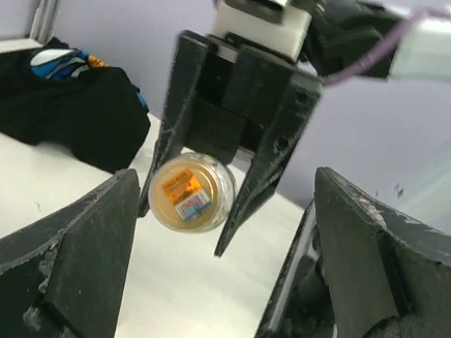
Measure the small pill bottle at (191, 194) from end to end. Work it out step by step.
Physical size ≈ 4.2 cm
Edges: (191, 153), (191, 232)
Size in pixels = 232 - 153 = 79 px
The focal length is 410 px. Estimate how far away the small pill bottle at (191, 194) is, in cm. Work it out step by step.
Distance from the camera = focal length · physical size / size in pixels = 410 · 4.2 / 79 = 21.8 cm
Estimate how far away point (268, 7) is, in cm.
23.3
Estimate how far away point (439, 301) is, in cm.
6.0
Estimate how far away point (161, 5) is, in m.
0.840
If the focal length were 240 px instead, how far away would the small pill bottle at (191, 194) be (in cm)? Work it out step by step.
Distance from the camera = focal length · physical size / size in pixels = 240 · 4.2 / 79 = 12.8 cm
